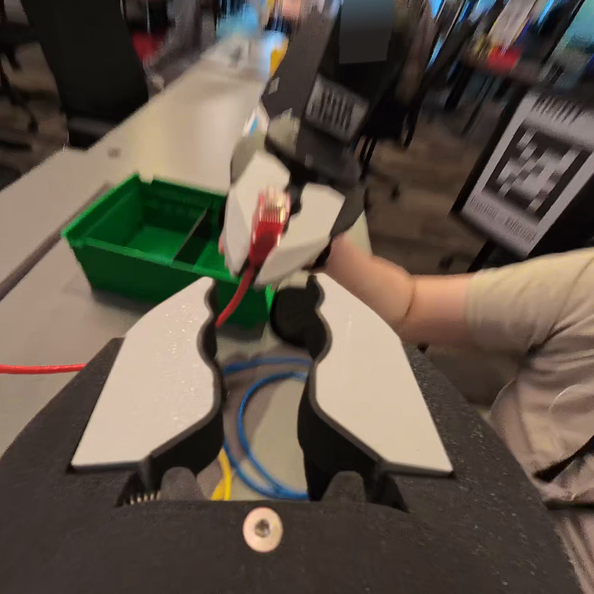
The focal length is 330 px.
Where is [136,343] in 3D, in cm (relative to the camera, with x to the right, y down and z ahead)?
(-4.5, 1.3, 8.6)

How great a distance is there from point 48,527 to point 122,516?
1.3 centimetres

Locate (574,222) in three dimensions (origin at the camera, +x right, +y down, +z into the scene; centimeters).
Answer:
(53.0, -14.1, 69.1)

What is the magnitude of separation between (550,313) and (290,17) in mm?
3713

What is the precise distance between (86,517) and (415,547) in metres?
0.052

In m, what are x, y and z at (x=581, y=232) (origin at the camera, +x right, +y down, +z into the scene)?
(0.914, -0.204, 1.162)

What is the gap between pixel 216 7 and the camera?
3740 mm

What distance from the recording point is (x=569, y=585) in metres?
0.051

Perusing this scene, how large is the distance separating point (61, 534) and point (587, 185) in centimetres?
86.6

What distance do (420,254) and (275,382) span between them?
6.230ft

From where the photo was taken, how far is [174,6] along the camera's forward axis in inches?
132.65

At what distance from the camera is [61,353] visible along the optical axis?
39.0cm

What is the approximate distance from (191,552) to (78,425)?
0.037m

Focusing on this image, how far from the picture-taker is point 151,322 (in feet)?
0.310

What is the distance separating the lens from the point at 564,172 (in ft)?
2.241

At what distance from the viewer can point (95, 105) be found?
1.205m

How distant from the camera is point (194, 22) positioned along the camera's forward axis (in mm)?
3564

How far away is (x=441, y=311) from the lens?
0.454m
